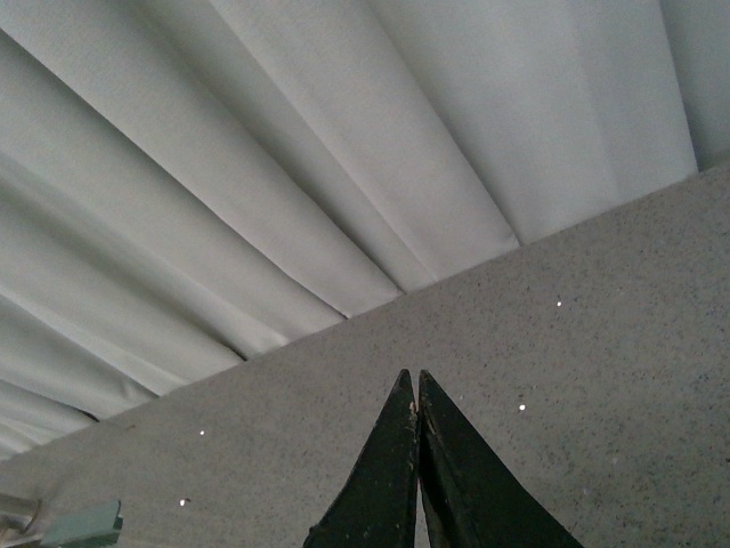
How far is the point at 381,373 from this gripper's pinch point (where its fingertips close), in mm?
388

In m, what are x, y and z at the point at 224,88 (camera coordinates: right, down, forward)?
(-0.117, -0.159, 0.375)

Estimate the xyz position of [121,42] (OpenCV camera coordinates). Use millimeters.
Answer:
(-171, -166, 315)

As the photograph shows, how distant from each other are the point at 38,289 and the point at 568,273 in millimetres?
567

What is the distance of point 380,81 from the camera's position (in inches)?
13.15

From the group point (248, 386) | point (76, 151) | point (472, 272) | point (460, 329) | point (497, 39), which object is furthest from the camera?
point (248, 386)

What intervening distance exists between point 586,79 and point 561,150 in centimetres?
7.2

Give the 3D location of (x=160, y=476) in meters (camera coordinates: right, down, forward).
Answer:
(-0.276, 0.265, 0.605)

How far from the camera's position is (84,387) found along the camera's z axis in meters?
0.701

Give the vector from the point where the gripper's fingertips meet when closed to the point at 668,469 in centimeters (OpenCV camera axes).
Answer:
(18.8, 10.0, 19.0)

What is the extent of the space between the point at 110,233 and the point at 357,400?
0.333 meters

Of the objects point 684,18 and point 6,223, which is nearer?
point 684,18

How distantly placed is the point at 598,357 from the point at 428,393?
323mm

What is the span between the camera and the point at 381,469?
6.8 cm

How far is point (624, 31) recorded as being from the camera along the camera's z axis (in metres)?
0.311

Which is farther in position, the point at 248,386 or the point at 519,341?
the point at 248,386

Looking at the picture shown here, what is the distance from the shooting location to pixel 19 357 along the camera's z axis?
2.084 ft

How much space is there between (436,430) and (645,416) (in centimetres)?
30.9

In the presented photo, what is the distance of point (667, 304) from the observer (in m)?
0.349

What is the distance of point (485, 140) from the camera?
0.406m

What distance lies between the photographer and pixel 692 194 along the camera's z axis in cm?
38.9

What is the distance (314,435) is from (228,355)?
0.731 ft

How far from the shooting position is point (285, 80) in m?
0.322

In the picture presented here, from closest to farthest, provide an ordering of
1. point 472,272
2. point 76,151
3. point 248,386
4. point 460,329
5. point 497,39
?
point 497,39, point 76,151, point 460,329, point 472,272, point 248,386

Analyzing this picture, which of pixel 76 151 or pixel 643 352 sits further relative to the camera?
pixel 76 151

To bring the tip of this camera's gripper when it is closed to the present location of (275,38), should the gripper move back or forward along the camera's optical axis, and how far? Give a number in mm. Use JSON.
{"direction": "forward", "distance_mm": 201}

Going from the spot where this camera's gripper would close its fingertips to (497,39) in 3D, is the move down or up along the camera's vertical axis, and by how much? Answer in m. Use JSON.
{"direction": "up", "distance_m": 0.200}
